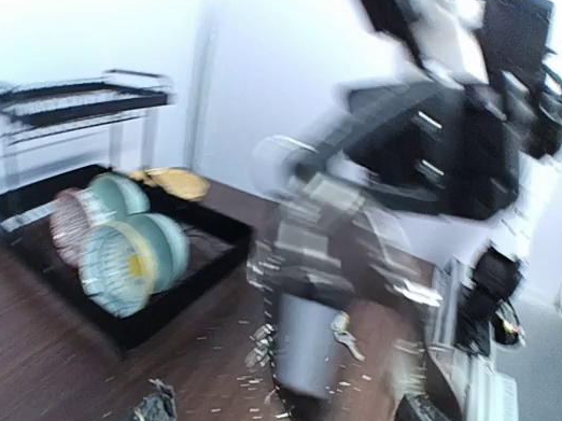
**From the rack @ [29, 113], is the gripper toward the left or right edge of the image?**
right

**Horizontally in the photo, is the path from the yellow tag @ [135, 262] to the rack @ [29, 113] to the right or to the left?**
left

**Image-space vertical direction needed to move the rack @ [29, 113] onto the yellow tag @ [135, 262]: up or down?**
down

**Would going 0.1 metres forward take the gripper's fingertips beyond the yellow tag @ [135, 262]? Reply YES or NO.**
NO

